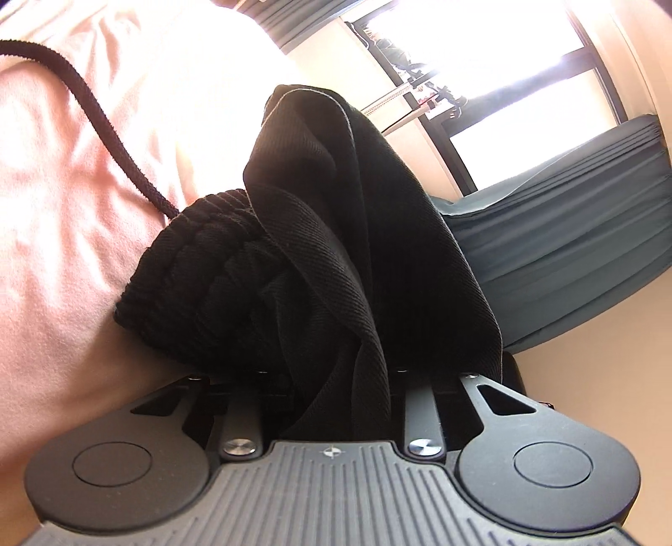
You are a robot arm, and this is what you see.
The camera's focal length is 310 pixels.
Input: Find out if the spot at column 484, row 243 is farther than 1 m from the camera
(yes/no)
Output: Yes.
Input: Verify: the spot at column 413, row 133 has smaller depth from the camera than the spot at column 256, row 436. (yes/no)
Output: No.
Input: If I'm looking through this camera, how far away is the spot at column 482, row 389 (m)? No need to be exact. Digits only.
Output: 0.09
